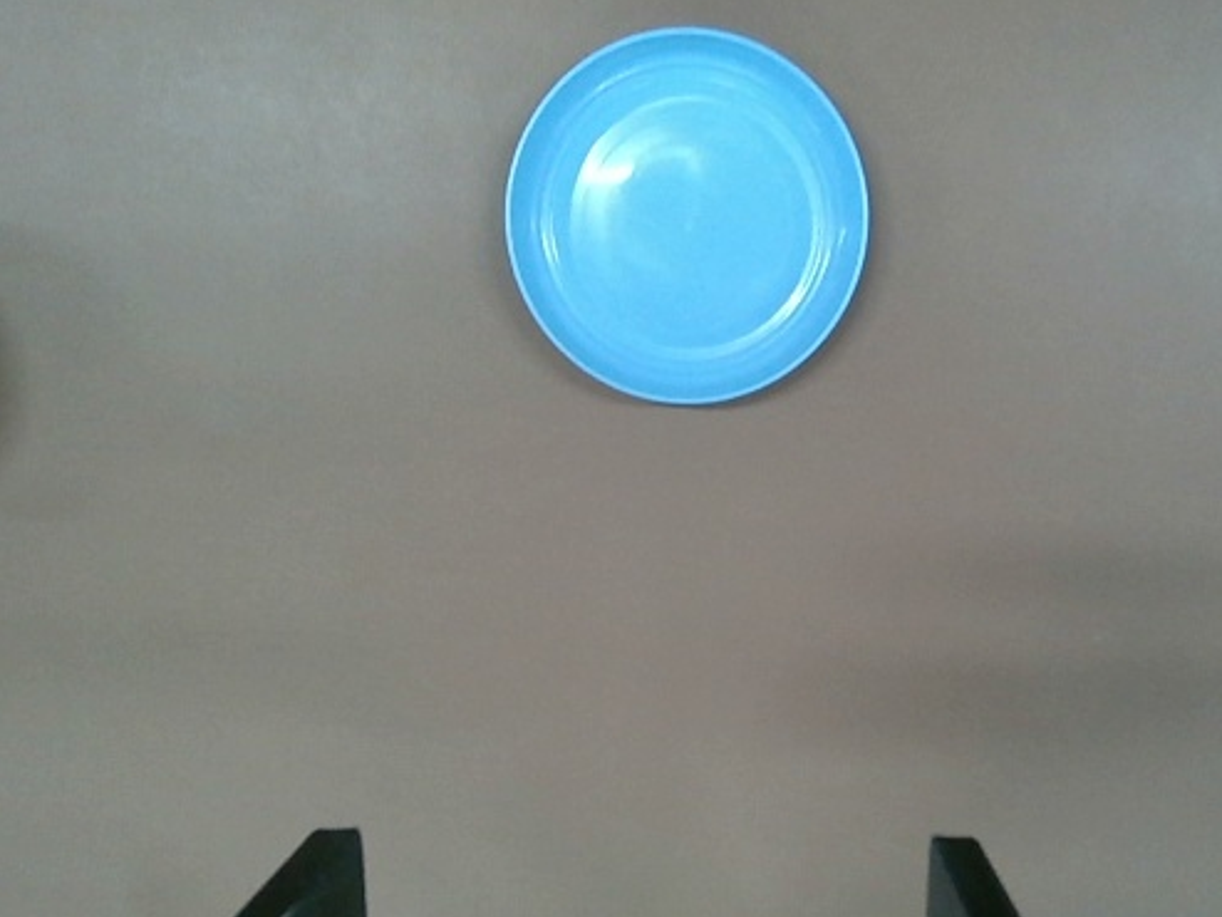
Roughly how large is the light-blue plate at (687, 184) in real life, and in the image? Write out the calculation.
Physical size ≈ 20.0 cm
Opposite edges: (686, 28), (686, 402)
Size in pixels = 402 - 28 = 374 px
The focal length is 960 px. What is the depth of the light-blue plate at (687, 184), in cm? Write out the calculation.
Distance from the camera = focal length · physical size / size in pixels = 960 · 20.0 / 374 = 51.3 cm
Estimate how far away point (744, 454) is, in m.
0.575
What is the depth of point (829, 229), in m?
0.533
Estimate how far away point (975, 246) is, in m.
0.546
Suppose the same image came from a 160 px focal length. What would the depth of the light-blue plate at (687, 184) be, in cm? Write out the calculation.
Distance from the camera = focal length · physical size / size in pixels = 160 · 20.0 / 374 = 8.6 cm
